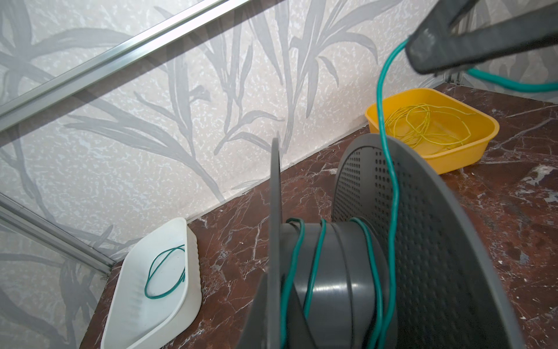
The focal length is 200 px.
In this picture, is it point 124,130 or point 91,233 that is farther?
point 91,233

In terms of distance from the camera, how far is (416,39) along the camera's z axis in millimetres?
88

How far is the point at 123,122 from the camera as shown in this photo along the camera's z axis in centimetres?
44.5

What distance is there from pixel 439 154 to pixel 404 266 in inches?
13.20

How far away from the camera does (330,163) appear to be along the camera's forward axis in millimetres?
530

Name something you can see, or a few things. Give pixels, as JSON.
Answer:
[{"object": "thin dark green cable", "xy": [395, 193]}]

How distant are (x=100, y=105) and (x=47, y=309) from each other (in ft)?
1.485

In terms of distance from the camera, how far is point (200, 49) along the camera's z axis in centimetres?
42.2

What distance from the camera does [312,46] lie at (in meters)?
0.484

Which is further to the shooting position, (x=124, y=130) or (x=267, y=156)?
(x=267, y=156)

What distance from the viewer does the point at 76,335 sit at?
1.554 feet

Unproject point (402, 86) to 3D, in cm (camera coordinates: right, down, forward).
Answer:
(38.6, -25.4, 61.0)

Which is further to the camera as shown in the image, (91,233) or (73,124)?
(91,233)

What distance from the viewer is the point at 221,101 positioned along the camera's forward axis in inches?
19.10

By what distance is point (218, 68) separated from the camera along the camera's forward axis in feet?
1.469

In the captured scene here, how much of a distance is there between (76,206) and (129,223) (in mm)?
122

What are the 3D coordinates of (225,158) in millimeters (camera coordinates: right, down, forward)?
(-150, -40, 559)

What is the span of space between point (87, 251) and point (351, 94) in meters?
0.864
